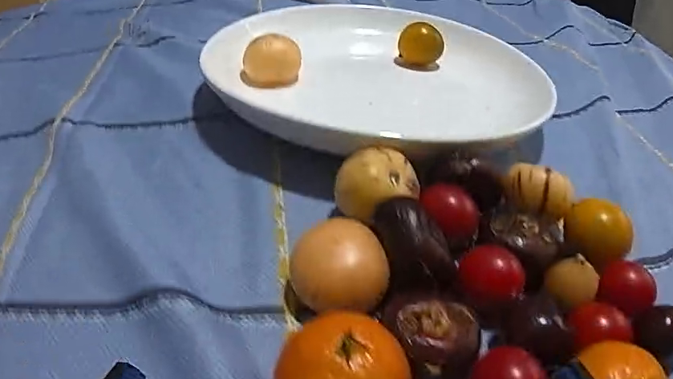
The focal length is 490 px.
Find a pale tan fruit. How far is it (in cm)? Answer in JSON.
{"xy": [272, 60], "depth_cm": 33.1}
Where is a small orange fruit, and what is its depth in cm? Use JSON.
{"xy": [419, 42], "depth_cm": 37.1}
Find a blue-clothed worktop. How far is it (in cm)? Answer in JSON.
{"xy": [33, 265], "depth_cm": 21.1}
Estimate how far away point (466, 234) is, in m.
0.232
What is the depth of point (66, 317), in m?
0.191
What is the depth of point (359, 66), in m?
0.386
